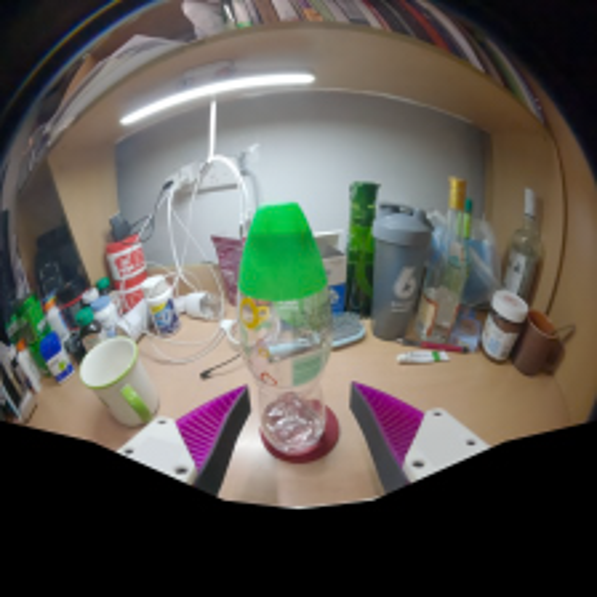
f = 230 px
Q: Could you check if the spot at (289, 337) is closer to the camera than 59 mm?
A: nope
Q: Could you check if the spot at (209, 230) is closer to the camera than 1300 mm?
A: yep
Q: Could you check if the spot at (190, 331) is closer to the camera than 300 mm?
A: nope
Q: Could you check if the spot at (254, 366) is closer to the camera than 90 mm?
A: nope
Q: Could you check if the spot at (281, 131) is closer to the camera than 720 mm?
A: yep
